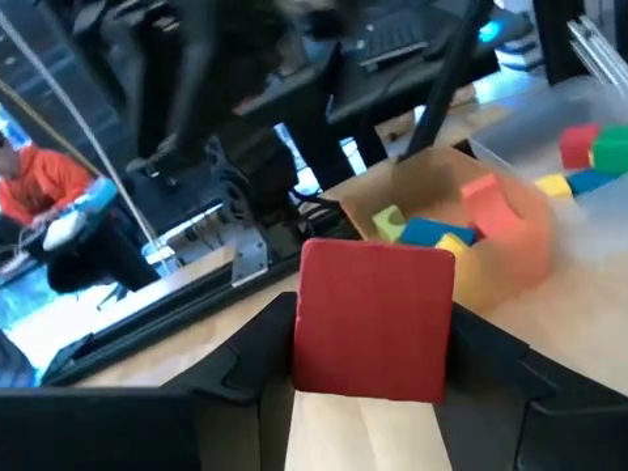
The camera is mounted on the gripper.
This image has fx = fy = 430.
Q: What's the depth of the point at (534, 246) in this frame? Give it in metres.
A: 0.321 m
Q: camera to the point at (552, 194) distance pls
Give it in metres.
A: 0.372 m
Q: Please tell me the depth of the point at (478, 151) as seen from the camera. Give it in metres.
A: 0.427 m
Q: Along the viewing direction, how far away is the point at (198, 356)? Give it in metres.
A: 0.467 m
